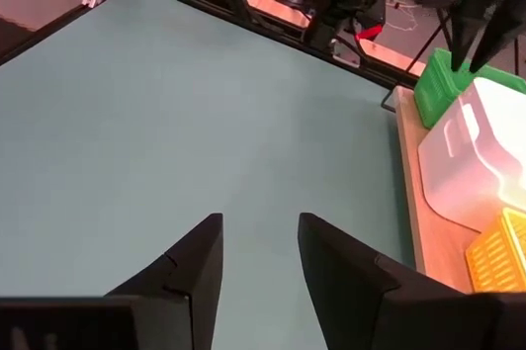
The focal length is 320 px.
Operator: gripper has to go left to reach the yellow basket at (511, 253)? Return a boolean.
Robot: false
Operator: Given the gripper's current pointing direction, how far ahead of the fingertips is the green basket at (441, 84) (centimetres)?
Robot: Around 33.7cm to go.
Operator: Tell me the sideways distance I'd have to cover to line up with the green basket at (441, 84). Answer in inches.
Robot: About 10.0in to the right.
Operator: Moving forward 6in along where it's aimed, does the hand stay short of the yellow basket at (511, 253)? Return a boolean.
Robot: false
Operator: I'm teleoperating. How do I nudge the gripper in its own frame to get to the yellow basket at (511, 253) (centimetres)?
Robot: The gripper should go 21.9cm to the right, 10.0cm down and 13.1cm forward.
